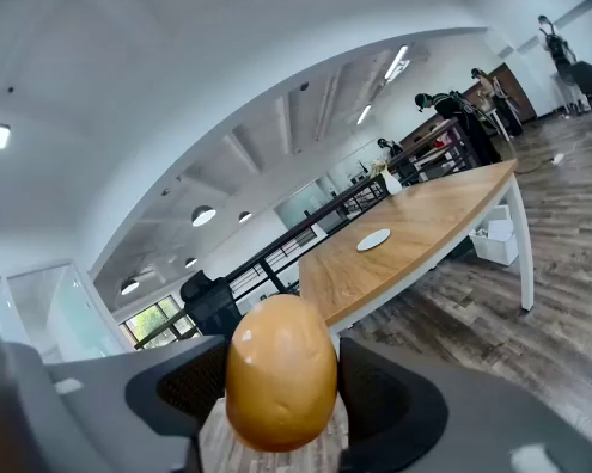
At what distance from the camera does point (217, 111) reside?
144.2cm

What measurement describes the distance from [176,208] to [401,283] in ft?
19.130

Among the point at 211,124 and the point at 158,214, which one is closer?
the point at 211,124

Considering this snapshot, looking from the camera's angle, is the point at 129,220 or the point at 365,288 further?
the point at 129,220

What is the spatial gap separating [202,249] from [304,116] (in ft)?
19.462

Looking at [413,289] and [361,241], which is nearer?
[361,241]

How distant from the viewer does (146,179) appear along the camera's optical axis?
1.477 m

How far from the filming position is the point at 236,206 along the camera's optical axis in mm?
6673

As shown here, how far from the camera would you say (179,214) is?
515.5 centimetres

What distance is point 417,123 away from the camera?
3.933m

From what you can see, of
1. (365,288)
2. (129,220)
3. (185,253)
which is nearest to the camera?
(365,288)

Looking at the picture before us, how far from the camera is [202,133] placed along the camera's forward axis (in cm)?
145.6

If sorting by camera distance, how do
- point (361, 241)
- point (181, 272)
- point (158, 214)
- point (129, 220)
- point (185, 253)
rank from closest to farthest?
point (361, 241) → point (129, 220) → point (158, 214) → point (181, 272) → point (185, 253)

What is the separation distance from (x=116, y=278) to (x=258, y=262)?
531.0cm

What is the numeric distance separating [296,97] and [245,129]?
4.799ft

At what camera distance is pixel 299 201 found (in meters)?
7.133

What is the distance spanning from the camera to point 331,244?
1216mm

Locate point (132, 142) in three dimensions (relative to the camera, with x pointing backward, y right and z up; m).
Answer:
(-1.423, -1.759, 1.077)

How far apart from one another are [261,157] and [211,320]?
585.4 cm

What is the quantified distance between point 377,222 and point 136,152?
235.0cm

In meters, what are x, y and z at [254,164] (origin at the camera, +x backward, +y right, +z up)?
(-6.046, -1.437, 2.560)

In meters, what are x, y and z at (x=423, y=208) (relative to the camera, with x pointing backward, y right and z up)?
(-0.719, 0.567, 0.131)

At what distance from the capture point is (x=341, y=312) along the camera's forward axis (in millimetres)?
463
